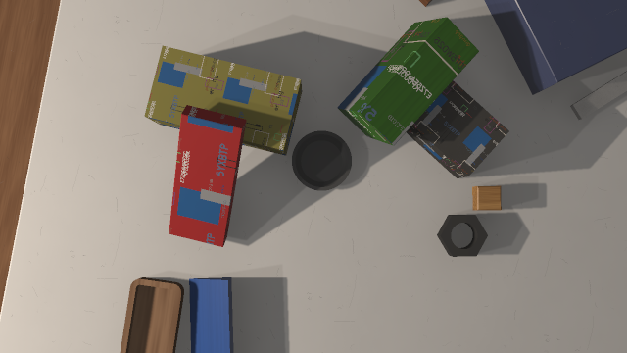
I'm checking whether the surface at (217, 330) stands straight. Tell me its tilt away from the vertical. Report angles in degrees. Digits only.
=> 54
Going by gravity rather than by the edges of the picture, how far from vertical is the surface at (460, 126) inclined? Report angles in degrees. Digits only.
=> 90
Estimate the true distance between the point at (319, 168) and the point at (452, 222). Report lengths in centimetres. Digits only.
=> 13.4
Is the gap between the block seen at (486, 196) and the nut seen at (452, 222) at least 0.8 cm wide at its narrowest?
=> No.
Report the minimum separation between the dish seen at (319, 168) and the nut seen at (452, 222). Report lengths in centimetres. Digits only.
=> 10.2
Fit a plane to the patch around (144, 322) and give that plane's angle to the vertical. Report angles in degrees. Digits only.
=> 90
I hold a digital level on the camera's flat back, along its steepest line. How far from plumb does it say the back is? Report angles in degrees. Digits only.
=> 88
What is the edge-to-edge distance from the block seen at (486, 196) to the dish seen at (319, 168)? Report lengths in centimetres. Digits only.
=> 11.8
